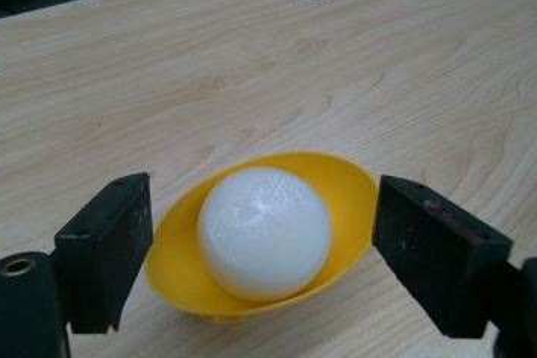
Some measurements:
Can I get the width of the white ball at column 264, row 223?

Around 63 millimetres across.

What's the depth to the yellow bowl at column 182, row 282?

Around 164 millimetres.

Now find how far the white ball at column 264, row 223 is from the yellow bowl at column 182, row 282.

Straight line: 52 millimetres.

